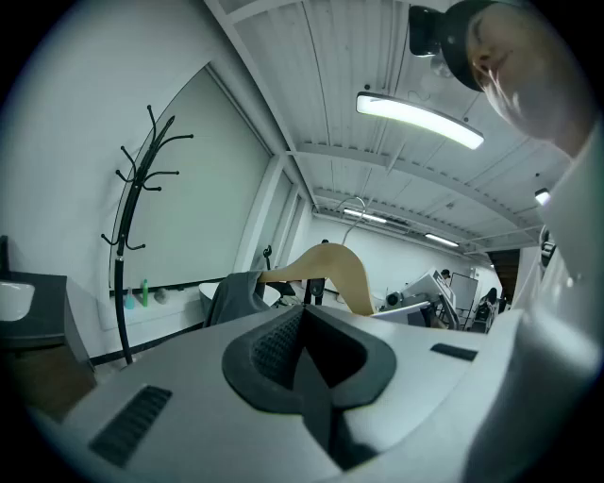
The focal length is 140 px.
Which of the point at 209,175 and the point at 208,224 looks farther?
the point at 208,224

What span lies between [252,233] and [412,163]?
259.6 cm

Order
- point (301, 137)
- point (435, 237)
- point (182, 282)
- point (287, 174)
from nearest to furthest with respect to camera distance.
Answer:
point (182, 282), point (301, 137), point (287, 174), point (435, 237)

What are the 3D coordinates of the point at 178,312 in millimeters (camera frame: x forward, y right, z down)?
(1013, -1184, 695)

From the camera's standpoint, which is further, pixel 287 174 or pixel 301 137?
pixel 287 174

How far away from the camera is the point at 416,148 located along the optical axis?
4.461 ft

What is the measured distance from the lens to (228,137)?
49.12 inches

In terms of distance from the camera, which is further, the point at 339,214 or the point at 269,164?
the point at 339,214

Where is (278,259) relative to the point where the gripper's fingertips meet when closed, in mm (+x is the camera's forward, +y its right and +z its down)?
(3406, -615, 448)

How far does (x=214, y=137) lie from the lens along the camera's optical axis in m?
1.09

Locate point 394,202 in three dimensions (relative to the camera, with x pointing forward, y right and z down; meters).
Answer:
(3.002, 2.191, -0.901)

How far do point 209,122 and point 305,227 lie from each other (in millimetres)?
3577

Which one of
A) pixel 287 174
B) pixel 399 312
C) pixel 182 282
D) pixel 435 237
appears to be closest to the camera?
pixel 399 312

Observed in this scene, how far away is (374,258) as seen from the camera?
4.27 meters

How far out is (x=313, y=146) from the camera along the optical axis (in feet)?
6.61

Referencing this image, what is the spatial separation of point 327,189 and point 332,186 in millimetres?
282

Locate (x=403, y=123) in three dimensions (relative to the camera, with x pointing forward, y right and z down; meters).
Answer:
(1.111, 1.110, -1.297)

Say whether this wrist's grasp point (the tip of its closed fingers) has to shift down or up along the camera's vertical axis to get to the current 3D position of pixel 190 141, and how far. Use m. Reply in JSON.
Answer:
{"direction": "up", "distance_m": 0.902}

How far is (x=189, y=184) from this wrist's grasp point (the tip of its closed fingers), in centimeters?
151.4

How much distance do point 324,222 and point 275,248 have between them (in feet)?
7.14

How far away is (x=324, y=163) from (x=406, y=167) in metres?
1.44

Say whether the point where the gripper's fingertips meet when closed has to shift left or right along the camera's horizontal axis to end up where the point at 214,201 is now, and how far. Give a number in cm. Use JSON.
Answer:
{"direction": "left", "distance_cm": 98.4}

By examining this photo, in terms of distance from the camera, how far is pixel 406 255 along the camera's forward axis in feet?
13.36

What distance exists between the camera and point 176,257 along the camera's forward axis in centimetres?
111.0

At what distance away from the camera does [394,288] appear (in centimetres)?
408.0

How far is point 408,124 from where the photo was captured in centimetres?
107.8

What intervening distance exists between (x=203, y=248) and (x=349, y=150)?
2.38 metres
